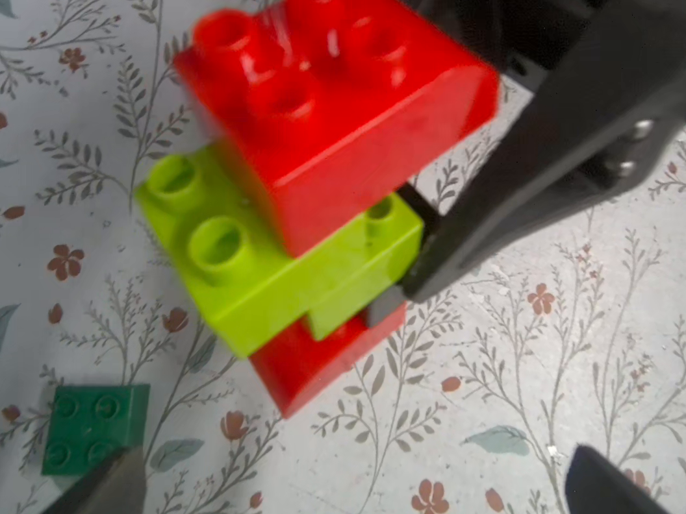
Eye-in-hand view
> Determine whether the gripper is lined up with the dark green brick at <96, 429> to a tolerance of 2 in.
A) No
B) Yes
A) No
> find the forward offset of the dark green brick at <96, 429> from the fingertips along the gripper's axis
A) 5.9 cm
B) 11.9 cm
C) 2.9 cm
A) 5.9 cm
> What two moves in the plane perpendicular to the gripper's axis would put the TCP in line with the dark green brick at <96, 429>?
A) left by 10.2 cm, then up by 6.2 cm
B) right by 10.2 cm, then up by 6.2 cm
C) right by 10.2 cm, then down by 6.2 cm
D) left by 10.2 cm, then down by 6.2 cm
D) left by 10.2 cm, then down by 6.2 cm
